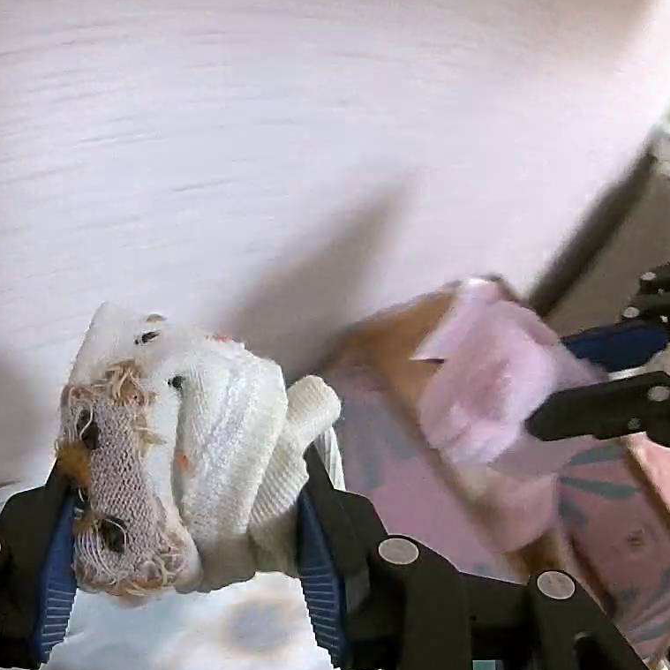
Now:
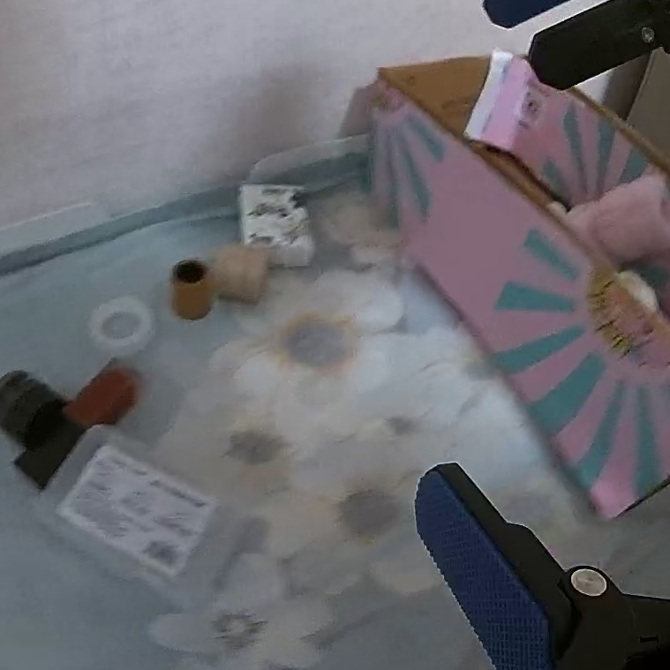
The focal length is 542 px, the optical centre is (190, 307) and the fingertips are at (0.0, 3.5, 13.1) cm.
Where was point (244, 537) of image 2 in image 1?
out of view
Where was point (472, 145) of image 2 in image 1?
[425, 448]
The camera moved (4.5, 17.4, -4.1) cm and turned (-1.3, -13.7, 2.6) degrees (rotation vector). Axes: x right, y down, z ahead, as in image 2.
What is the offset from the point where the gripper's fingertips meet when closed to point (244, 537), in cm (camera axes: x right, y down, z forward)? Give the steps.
In image 1: out of view, so can't triangulate
Depth by eye ≈ 25.6 cm
Right of the camera ≈ 2.7 cm
Down from the camera ≈ 11.6 cm
From the fingertips = (right, down, depth) - fingertips = (2.7, 11.6, 25.6) - (0.0, 3.5, 13.1) = (2.7, 8.1, 12.5) cm
If I closed now, would that point be between the fingertips? no
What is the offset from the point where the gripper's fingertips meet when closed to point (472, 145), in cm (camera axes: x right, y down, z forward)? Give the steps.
In image 1: (425, 448)
Lens distortion: too large to triangulate
Depth by eye ≈ 28.2 cm
Right of the camera ≈ 16.9 cm
Down from the camera ≈ -9.7 cm
From the fingertips = (right, down, depth) - fingertips = (16.9, -9.7, 28.2) - (0.0, 3.5, 13.1) = (16.9, -13.2, 15.1) cm
If I closed now, would that point be between the fingertips? no
